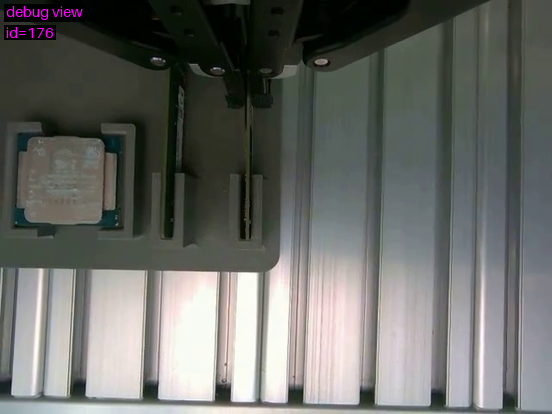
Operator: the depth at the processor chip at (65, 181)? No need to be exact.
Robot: ~17 cm.
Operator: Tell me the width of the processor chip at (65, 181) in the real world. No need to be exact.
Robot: ~4 cm.
